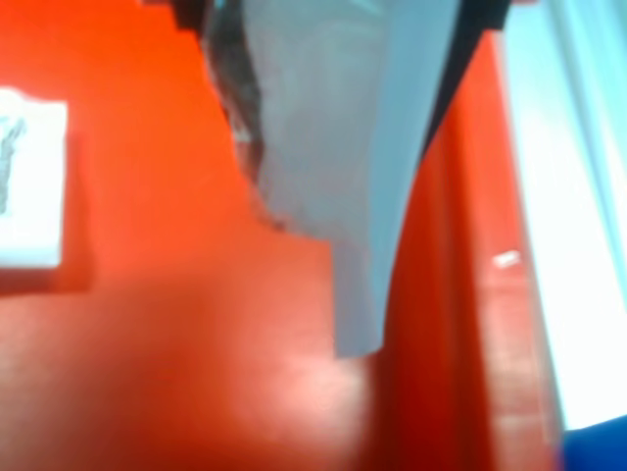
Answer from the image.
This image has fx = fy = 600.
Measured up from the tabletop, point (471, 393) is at 70 mm.
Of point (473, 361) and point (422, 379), point (473, 361) is higher.
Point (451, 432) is 59 mm above the tabletop.
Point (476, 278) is 77 mm above the tabletop.
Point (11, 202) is 26 mm above the tabletop.
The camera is 223 mm above the tabletop.
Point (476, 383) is 73 mm above the tabletop.
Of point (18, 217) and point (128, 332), point (18, 217) is higher.
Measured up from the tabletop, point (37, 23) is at 0 mm.
